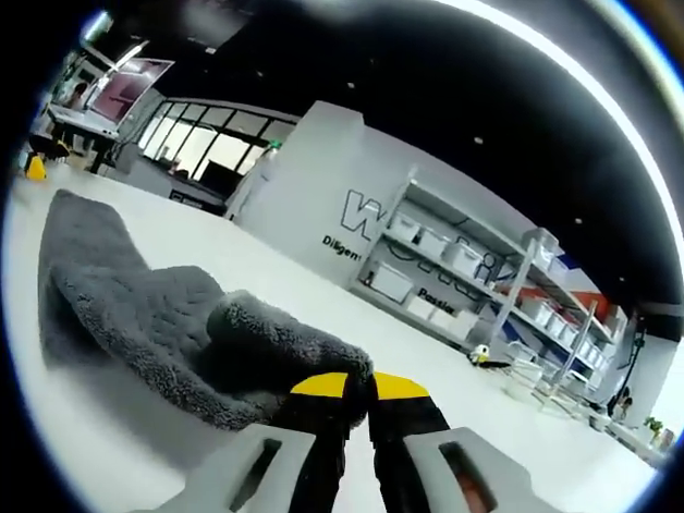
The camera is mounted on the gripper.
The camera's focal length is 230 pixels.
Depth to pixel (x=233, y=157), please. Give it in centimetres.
About 357.0 cm.
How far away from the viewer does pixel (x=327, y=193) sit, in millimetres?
Around 2505 mm.
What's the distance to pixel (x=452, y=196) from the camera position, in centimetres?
Maybe 232.8 cm.
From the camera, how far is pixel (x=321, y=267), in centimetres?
Roughly 243.7 cm.
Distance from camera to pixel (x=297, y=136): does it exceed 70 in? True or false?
true
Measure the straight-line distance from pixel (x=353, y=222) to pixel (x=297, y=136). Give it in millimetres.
Roughly 1390 mm.
